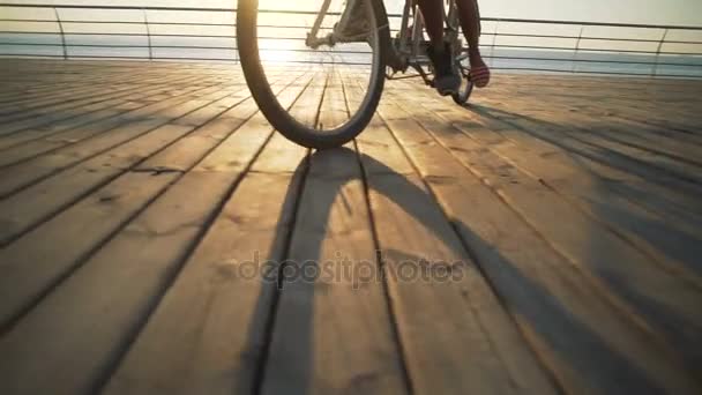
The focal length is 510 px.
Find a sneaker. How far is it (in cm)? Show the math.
Pixel: (445, 71)
Edge pixels: (430, 45), (450, 92)
Size in the image = sqrt((450 - 430)^2 + (92 - 45)^2) = 51 px
Actual size ≈ 22.0 cm
Depth = focal length * actual size / size in the image = 510 * 22.0 / 51 = 220.0 cm
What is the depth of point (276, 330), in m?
0.803
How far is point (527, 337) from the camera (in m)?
0.804
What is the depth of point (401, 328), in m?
0.816
